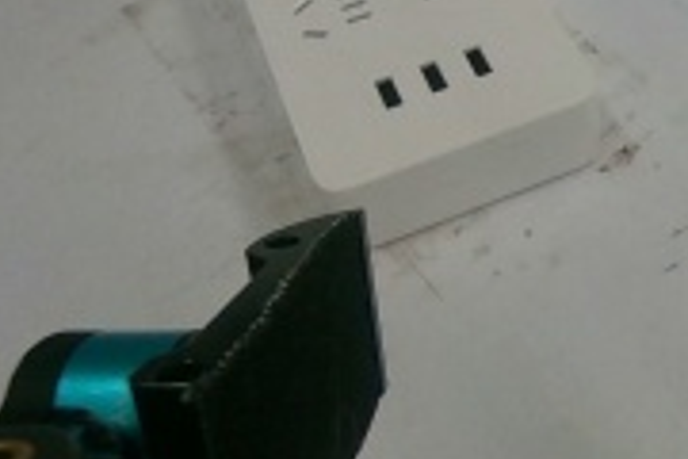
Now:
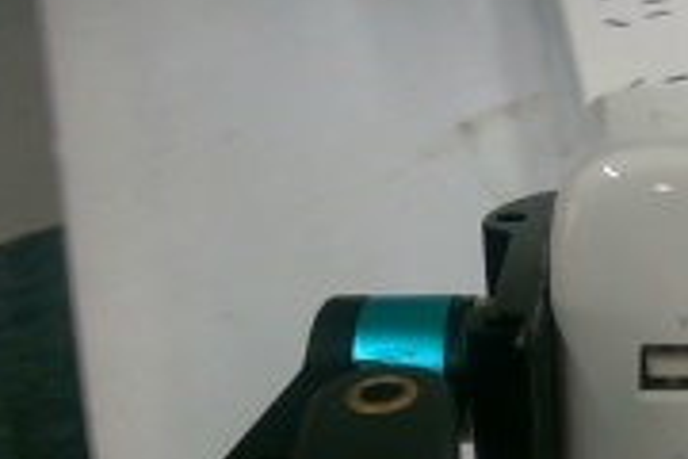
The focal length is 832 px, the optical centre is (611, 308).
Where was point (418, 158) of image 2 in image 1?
[82, 44]
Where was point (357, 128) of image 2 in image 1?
[15, 27]
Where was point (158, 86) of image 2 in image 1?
out of view
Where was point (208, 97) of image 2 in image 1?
out of view
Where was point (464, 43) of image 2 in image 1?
out of view
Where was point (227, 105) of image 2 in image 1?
out of view
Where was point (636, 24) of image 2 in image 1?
out of view
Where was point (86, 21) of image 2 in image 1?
out of view
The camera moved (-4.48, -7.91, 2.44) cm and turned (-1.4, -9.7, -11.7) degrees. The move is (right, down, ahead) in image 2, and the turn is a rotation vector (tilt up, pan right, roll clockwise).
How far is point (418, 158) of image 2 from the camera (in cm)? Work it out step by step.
Match in image 1: (82, 44)
Lens distortion: small
With the camera's turn undone = (82, 44) rotated by (1.4, 9.7, 11.7) degrees = (317, -37)
Shift in y = -37 - 158 = -195 px
Pixels from centre = -37 - 308 = -345 px
Depth = (focal length * move down - pixels from centre * move ahead) / shift = (832 * (-7.91) - (-345) * 2.44) / (-195) = (-6581.12 - (-841.8)) / (-195) = -5739.32 / (-195) = 29.4 cm
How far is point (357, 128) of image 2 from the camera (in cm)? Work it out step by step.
Match in image 1: (15, 27)
Lens distortion: too large to triangulate
Estimated depth: about 29.7 cm
